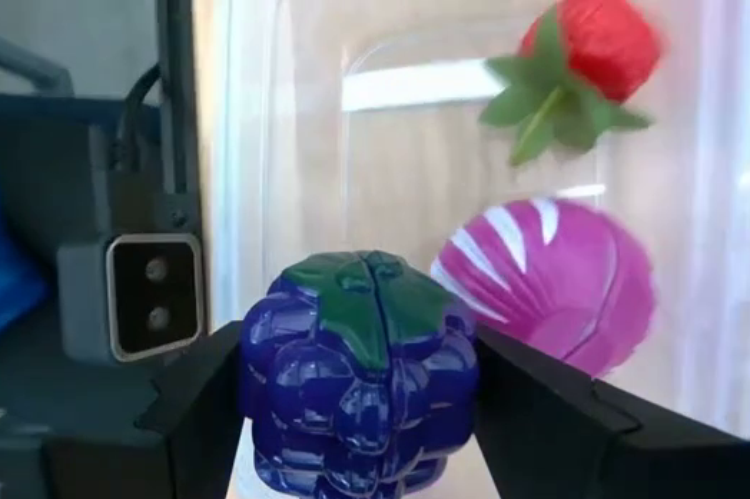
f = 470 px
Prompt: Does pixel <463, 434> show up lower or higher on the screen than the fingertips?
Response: lower

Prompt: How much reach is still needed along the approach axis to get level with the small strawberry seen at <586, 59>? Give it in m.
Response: 0.028

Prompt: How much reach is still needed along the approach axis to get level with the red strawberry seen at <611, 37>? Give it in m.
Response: 0.026

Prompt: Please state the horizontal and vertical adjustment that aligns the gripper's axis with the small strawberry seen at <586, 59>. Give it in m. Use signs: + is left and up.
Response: [-0.058, 0.062]

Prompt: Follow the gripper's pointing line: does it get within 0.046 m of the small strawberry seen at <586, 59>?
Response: no

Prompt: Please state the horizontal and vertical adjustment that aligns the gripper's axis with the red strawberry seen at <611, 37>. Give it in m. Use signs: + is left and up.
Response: [-0.062, 0.067]

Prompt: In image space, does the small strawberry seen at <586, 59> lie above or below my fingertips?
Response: above

